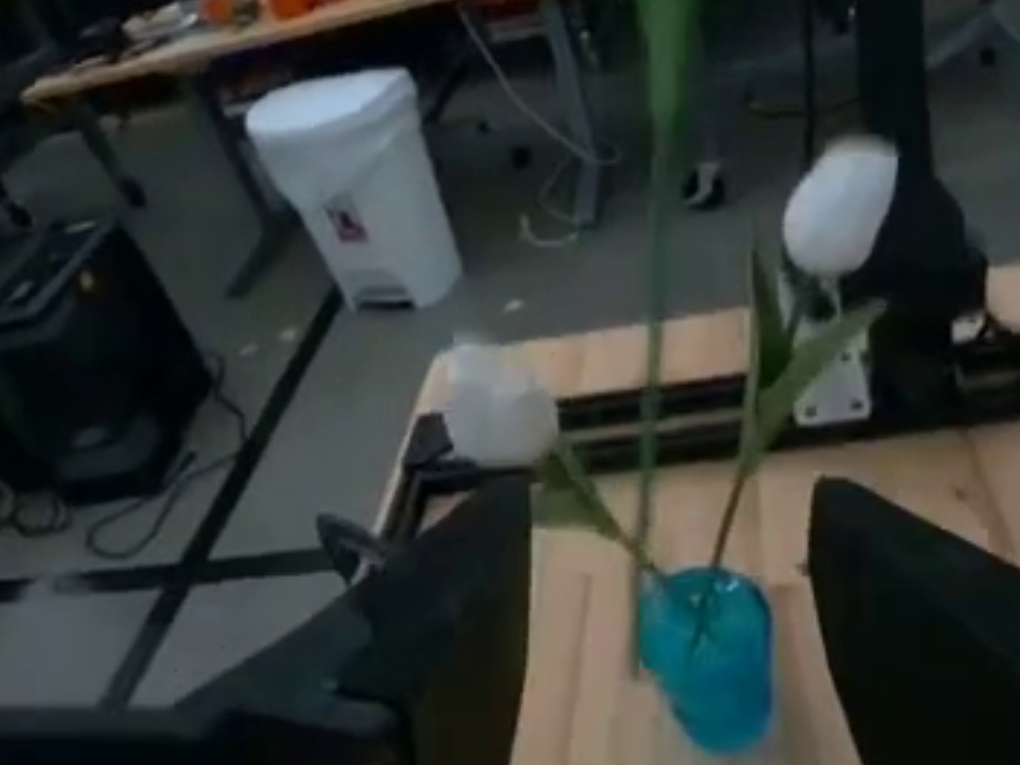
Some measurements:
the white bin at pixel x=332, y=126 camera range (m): 2.34
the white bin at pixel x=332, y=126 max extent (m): 0.63
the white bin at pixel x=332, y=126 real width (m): 0.36
